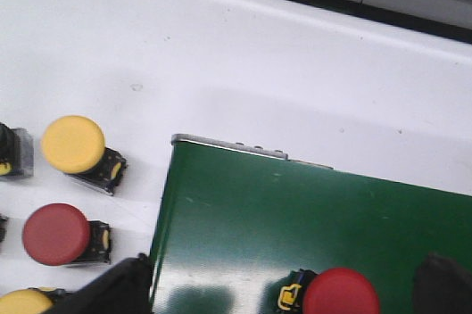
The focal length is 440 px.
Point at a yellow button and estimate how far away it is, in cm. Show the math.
Location: (74, 140)
Opposite edges: (73, 116), (73, 173)
Size in pixels = 173 - 116 = 57 px
Physical size ≈ 3.7 cm
Distance from the camera = focal length * physical size / size in pixels = 440 * 3.7 / 57 = 28.6 cm
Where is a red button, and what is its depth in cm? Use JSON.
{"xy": [342, 305], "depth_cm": 19.6}
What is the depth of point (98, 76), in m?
0.369
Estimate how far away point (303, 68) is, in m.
0.401
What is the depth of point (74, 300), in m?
0.088
